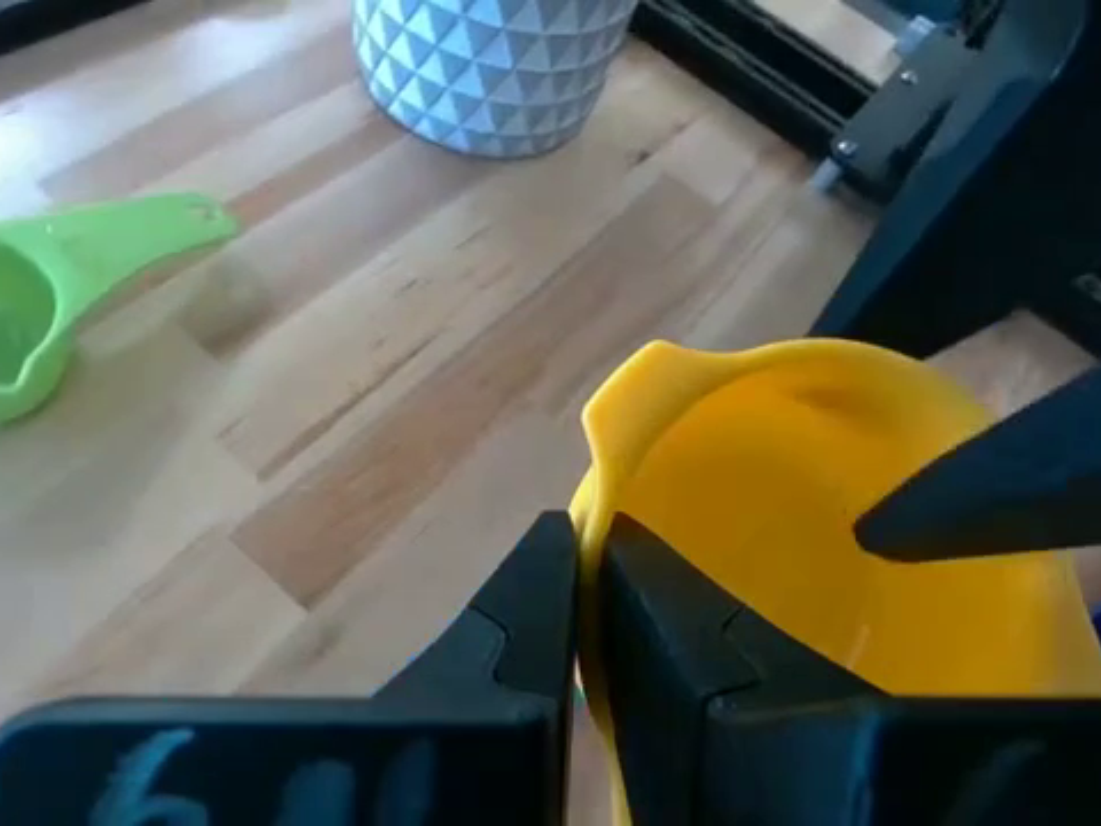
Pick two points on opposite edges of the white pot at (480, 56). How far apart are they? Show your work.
Real size ≈ 11.7 cm
Opposite edges: (363, 79), (604, 79)
Size in the image = 604 − 363 = 241 px
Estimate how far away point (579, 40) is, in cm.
32.2
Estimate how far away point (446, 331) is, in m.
0.312
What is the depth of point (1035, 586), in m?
0.110
